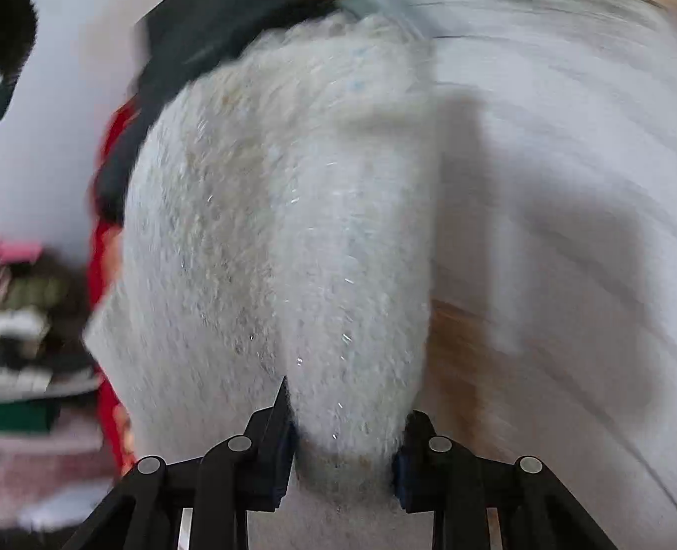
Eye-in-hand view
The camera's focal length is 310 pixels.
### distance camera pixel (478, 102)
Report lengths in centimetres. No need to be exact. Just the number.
11

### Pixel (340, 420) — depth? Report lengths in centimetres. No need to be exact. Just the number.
8

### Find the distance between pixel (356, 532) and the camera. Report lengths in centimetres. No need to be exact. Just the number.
8

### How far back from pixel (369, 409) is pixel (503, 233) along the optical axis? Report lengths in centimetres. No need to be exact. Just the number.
2

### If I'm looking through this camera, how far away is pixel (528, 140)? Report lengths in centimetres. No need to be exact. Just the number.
10

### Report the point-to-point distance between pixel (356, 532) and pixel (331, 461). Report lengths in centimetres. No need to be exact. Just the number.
4

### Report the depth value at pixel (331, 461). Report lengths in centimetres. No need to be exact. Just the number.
8

